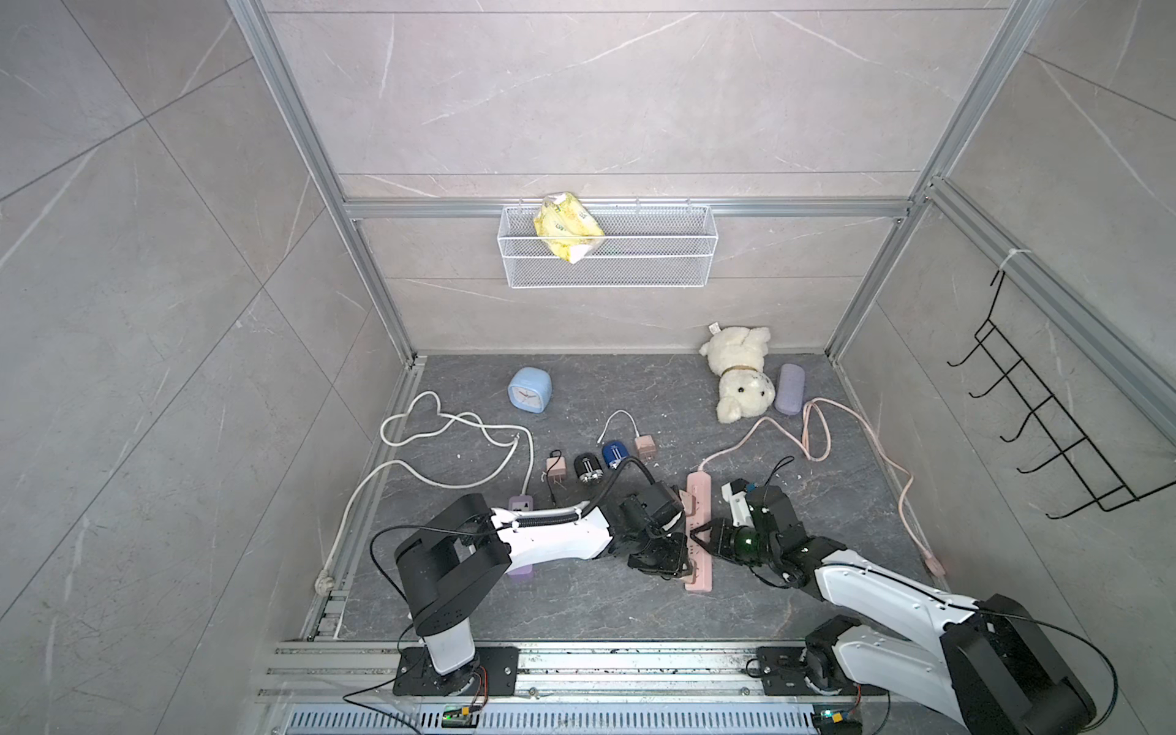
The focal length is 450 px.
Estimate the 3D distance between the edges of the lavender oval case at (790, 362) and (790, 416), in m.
0.165
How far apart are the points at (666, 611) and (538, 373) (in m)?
0.575
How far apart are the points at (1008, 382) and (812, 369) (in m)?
0.470
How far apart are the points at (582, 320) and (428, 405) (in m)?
0.449
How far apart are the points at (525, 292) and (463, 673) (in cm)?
80.6
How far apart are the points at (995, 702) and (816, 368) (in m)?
0.896
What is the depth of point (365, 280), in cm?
105.4
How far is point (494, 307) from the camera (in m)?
1.154
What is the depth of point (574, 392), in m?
1.151
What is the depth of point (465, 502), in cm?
49.1
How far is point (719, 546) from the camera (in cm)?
76.3
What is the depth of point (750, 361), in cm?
109.5
